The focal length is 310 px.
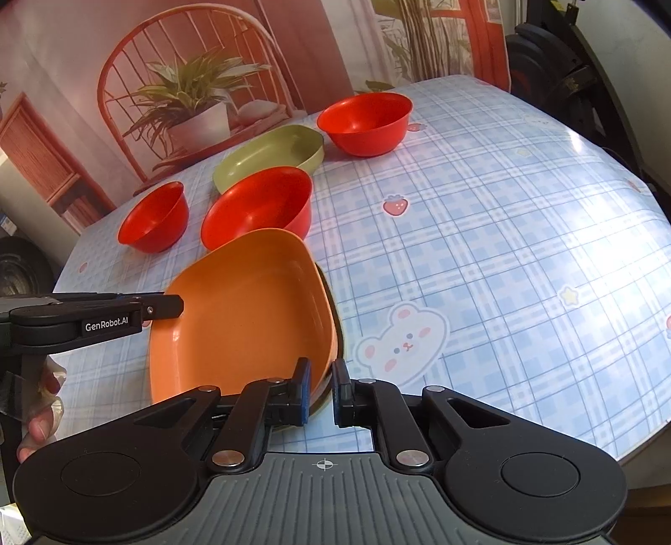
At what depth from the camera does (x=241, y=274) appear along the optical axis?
22.3 centimetres

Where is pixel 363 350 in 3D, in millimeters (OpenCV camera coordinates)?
(31, 41, 226)

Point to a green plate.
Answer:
[339, 336]

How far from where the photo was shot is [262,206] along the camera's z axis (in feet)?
1.11

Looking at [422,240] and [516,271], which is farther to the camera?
[422,240]

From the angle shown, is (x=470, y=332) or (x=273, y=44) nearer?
(x=470, y=332)

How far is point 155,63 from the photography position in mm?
438

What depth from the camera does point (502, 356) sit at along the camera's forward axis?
188 mm

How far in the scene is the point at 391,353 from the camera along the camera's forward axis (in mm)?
218

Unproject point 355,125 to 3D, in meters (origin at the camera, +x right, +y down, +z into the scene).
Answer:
(0.047, -0.229, 0.382)

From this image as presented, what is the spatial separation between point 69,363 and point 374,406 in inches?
18.50

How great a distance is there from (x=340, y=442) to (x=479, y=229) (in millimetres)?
209

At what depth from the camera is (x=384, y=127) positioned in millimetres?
296

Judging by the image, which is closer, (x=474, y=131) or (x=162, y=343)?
(x=162, y=343)

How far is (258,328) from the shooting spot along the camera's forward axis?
0.20 metres

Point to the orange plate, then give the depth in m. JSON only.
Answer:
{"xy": [248, 319], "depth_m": 0.206}

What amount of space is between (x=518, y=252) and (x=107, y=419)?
1.439 ft

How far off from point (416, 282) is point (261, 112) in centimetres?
55.7

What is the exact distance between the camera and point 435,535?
0.117 feet
